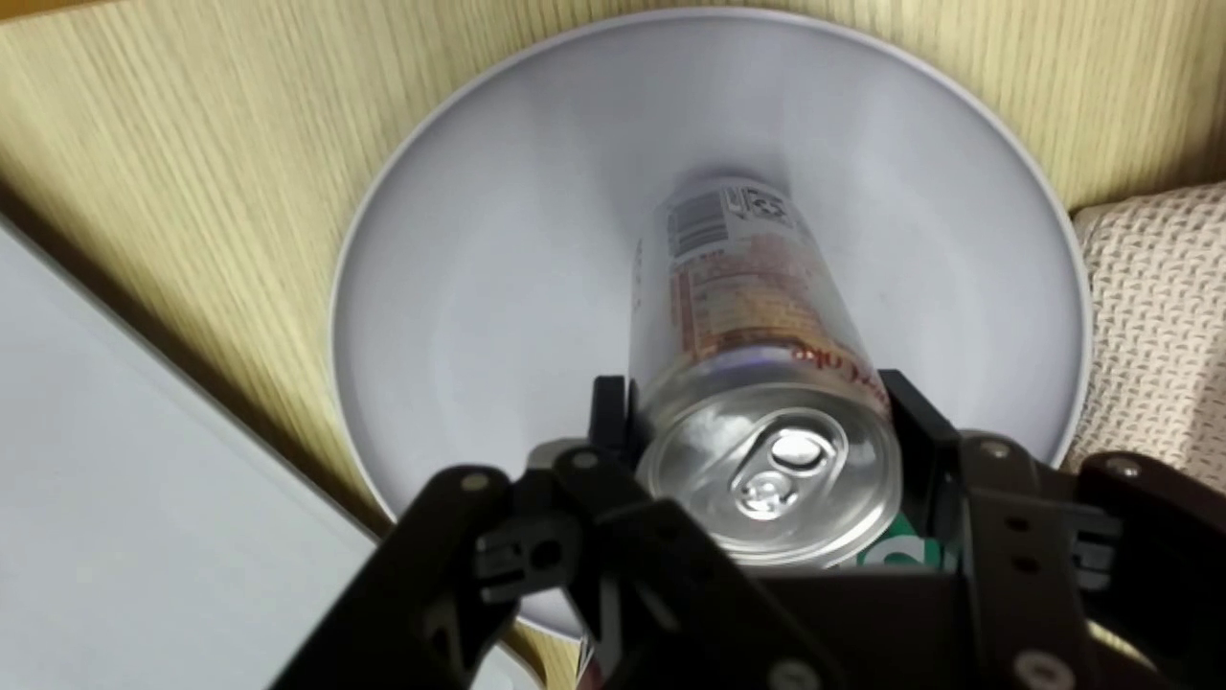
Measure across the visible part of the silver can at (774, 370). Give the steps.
Real size ≈ 4.9 cm
Edges: (631, 382), (870, 363)
Size in pixels = √((870 - 631)² + (382 - 363)²) = 240 px
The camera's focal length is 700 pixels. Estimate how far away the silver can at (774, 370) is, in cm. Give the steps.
Distance from the camera = focal length · real size / size in pixels = 700 · 4.9 / 240 = 14.3 cm
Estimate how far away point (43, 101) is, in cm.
23.5
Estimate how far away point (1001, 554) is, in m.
0.092
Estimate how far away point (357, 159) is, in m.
0.235
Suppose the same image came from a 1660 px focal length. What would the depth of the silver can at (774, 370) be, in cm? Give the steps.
Distance from the camera = focal length · real size / size in pixels = 1660 · 4.9 / 240 = 33.9 cm
